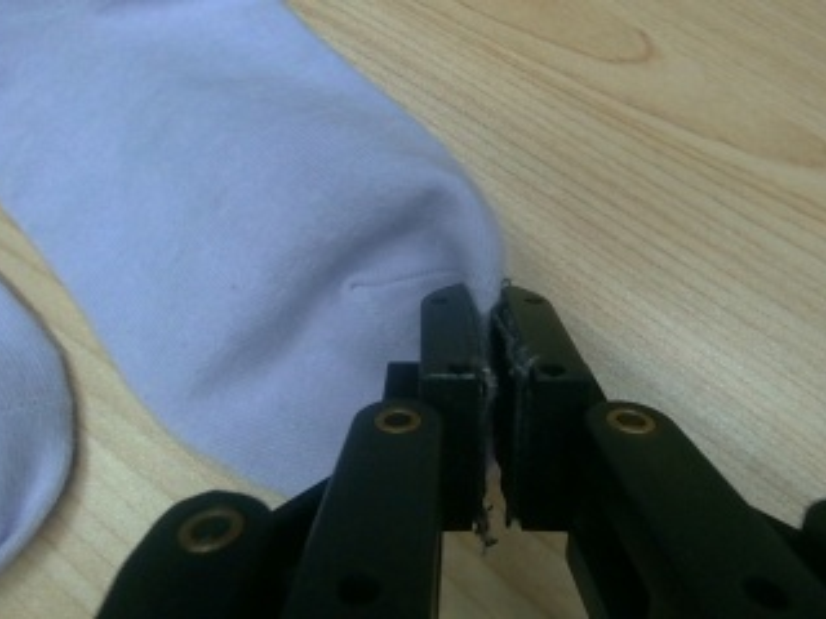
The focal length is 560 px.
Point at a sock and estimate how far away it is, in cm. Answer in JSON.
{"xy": [249, 212], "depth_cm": 9.9}
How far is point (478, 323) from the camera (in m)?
0.09
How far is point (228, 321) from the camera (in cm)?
9.6
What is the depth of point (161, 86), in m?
0.11
